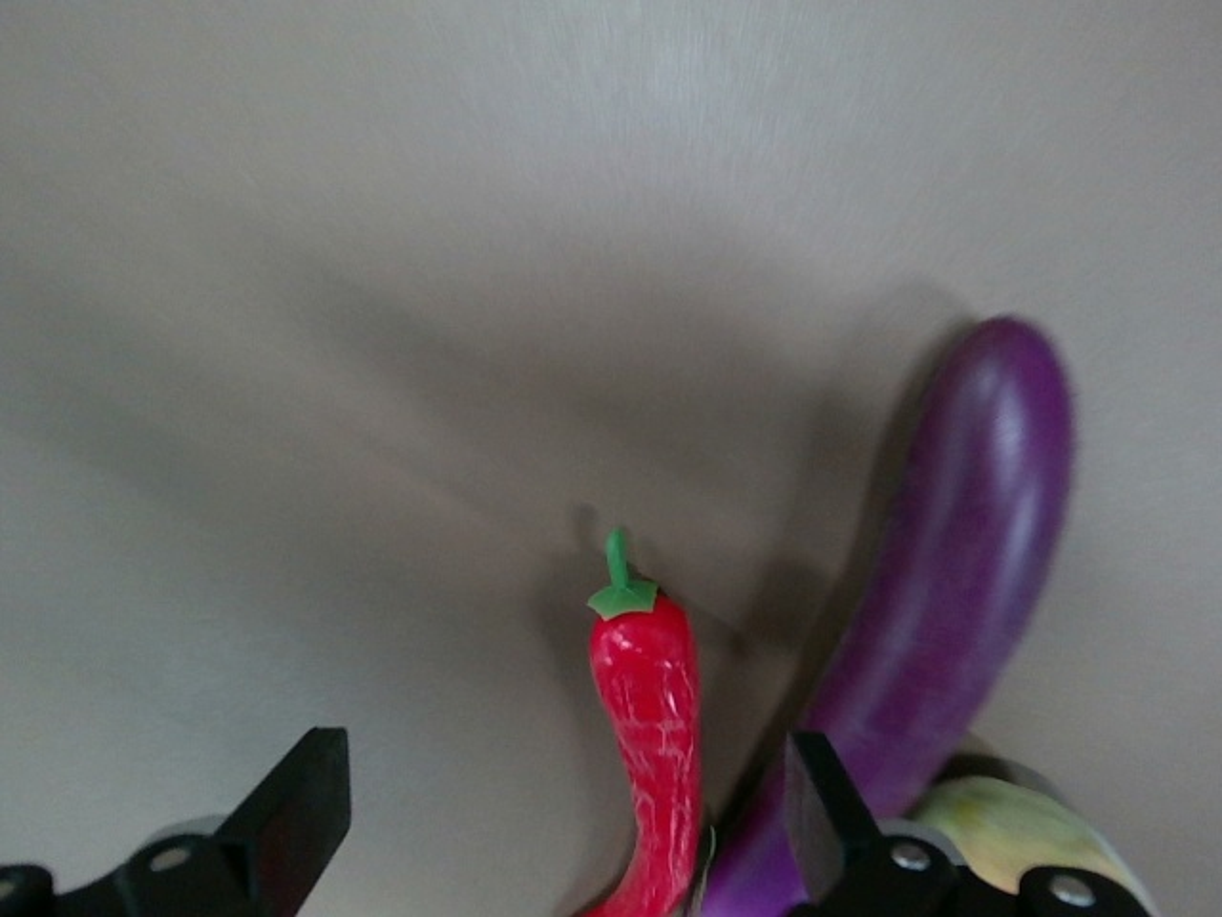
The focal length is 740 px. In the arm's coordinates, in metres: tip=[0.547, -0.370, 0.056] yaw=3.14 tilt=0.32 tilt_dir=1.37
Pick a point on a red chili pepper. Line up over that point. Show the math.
Red chili pepper: at (642, 648)
Spot straight below the gripper: (592, 609)
Offset right in the image: about 0.015 m
Offset up in the image: about -0.006 m
Image right, in the arm's axes = (cos(yaw), sin(yaw)) = (cos(3.14), sin(3.14)) = (-1.000, 0.002)
Image up, in the arm's axes = (-sin(yaw), cos(yaw)) = (-0.002, -1.000)
Move = offset right * image right + offset up * image up = 0.015 * (-1.000, 0.002) + (-0.006) * (-0.002, -1.000) = (-0.015, 0.006) m
Target = tip + move = (0.547, -0.370) + (-0.015, 0.006) = (0.532, -0.364) m
Length of the move = sqrt((-0.015)^2 + 0.006^2) = 0.016 m
Already lined up (within 0.02 m)? 0.016 < 0.02, so yes
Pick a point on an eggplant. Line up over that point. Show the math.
Eggplant: at (978, 505)
Spot straight below the gripper: (592, 609)
Offset right in the image: about 0.093 m
Offset up in the image: about 0.046 m
Image right, in the arm's axes = (cos(yaw), sin(yaw)) = (cos(3.14), sin(3.14)) = (-1.000, 0.002)
Image up, in the arm's axes = (-sin(yaw), cos(yaw)) = (-0.002, -1.000)
Move = offset right * image right + offset up * image up = 0.093 * (-1.000, 0.002) + 0.046 * (-0.002, -1.000) = (-0.093, -0.046) m
Target = tip + move = (0.547, -0.370) + (-0.093, -0.046) = (0.454, -0.416) m
Length of the move = sqrt((-0.093)^2 + (-0.046)^2) = 0.104 m
Already lined up (within 0.02 m)? 0.104 >= 0.02, so no
